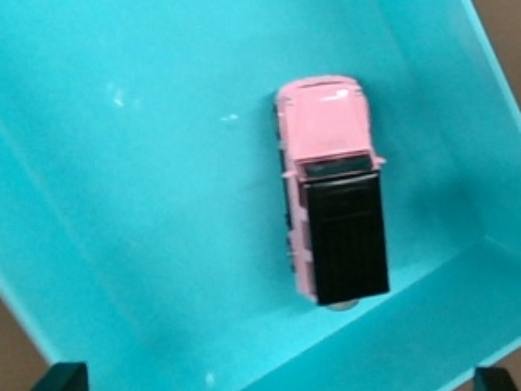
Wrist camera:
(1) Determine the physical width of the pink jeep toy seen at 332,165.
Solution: Just about 5 cm.
